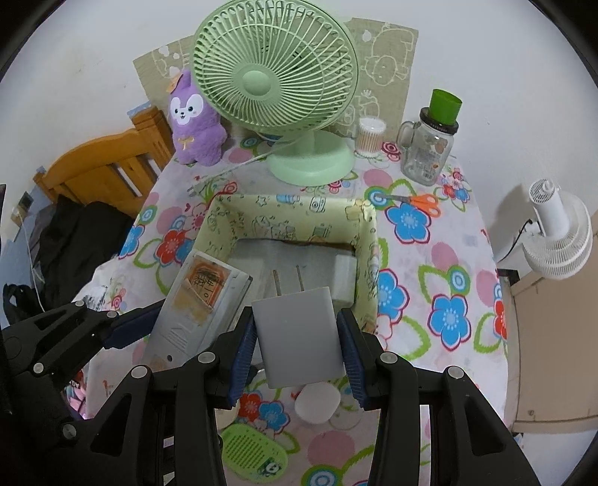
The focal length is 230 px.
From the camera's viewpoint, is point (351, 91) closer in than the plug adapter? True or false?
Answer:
False
